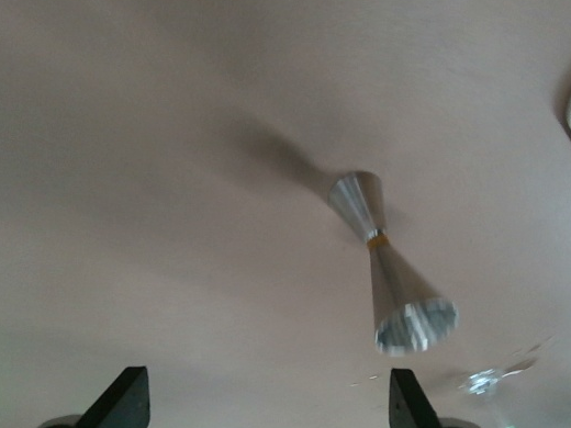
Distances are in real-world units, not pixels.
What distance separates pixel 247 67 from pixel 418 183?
0.16 metres

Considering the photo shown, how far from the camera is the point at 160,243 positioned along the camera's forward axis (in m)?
0.31

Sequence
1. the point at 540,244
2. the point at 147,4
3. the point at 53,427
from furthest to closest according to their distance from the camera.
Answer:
1. the point at 540,244
2. the point at 147,4
3. the point at 53,427

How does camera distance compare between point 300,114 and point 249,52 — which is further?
point 300,114

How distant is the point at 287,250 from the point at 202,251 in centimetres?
6.7

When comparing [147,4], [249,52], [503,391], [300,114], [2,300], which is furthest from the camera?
[503,391]

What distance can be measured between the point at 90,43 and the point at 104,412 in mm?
174

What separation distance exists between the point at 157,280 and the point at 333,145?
172 mm

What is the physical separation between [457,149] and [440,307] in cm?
12.9

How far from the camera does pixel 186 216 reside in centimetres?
29.7

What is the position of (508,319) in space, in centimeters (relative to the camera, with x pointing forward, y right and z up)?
(50.4, 27.2, -12.9)

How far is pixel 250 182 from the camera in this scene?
0.29 meters

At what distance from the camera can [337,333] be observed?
0.44m

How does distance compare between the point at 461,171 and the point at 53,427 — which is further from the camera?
the point at 461,171

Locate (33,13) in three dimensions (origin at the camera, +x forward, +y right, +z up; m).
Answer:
(0.200, -0.115, 0.091)

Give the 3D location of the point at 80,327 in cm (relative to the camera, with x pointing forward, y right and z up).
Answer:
(35.4, -17.1, -9.5)

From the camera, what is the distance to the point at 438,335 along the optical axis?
24.3cm

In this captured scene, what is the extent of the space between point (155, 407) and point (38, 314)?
0.671ft

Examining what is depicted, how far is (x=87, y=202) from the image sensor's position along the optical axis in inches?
10.77

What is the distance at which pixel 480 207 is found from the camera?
1.157 ft

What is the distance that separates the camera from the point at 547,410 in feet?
2.67

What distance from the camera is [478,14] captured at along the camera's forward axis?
24.0 cm

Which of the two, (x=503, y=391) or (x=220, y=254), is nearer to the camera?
(x=220, y=254)
